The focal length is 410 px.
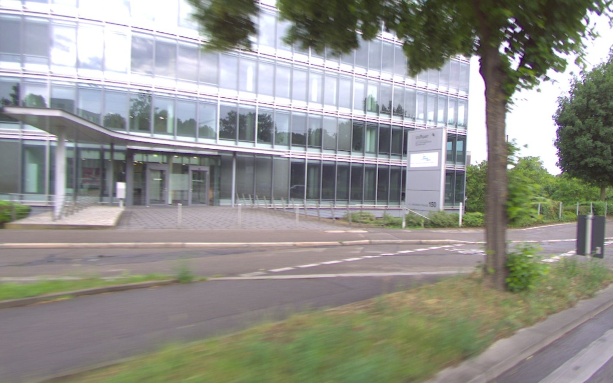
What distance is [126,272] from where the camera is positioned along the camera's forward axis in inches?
315

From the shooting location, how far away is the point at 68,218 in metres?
15.9

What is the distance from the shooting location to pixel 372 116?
35.2m

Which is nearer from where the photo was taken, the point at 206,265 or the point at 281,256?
the point at 206,265

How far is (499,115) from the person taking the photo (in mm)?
5428

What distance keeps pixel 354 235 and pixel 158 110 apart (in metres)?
23.2

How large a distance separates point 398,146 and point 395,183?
334cm

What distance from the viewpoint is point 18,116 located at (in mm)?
15146

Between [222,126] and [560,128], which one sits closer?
[222,126]

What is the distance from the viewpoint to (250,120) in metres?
30.1

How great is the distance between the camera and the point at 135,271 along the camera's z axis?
8043mm

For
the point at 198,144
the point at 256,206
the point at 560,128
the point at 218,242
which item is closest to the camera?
the point at 218,242

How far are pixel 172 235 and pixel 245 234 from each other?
92.8 inches

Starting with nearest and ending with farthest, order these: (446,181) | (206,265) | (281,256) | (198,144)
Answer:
1. (206,265)
2. (281,256)
3. (446,181)
4. (198,144)

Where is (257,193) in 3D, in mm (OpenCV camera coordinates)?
(-3611, 196, 30284)

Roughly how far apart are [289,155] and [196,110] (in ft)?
24.6

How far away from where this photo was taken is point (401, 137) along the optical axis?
3693 cm

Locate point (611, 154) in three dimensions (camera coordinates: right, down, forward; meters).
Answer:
(21.39, -2.51, 27.67)

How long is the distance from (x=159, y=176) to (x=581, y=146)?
101 feet

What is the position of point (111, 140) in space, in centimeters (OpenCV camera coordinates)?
(-1114, -280, 2371)

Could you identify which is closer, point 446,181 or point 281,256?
point 281,256

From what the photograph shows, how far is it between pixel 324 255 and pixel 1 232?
36.0ft

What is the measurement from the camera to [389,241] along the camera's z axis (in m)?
12.9
